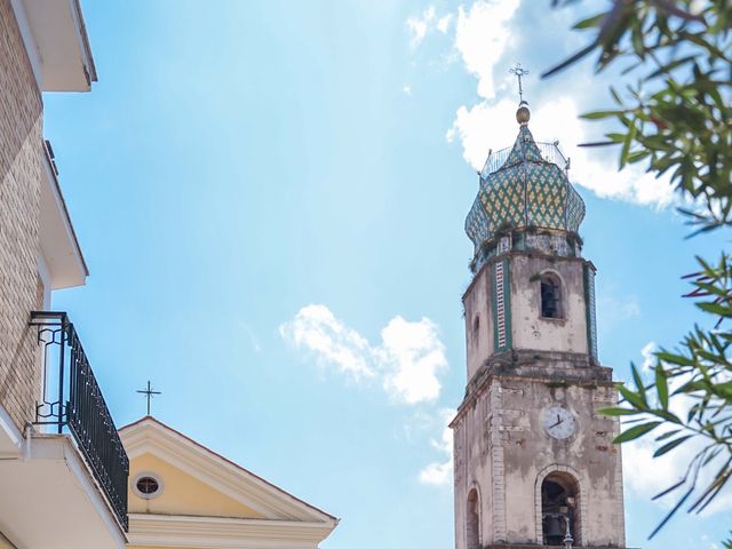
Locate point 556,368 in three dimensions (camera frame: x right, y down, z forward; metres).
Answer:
(4.57, 2.26, 33.12)

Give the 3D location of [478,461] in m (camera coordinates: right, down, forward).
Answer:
(2.71, 4.49, 33.16)

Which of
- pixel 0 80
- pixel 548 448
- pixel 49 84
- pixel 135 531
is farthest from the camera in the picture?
pixel 548 448

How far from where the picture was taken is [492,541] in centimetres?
3131

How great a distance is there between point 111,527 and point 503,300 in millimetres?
25304

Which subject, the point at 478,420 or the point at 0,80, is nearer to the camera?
the point at 0,80

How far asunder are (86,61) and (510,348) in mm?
25469

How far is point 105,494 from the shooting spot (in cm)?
855

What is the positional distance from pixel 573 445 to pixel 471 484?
2.85m

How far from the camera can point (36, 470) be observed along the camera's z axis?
7.35m

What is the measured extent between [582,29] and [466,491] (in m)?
32.1

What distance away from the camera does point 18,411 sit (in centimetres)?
715

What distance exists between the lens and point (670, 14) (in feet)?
8.45

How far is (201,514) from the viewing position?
15180 millimetres

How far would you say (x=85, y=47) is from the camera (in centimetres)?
845

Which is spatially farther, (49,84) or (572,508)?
(572,508)

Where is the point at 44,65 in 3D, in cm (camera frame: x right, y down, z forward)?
(-199, -129, 852)

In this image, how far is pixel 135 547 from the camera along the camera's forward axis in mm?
14914

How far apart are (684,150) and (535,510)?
2942 centimetres

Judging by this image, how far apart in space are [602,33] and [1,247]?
508 centimetres

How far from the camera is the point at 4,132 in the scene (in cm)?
717

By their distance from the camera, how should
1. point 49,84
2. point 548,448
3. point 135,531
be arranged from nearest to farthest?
point 49,84 → point 135,531 → point 548,448
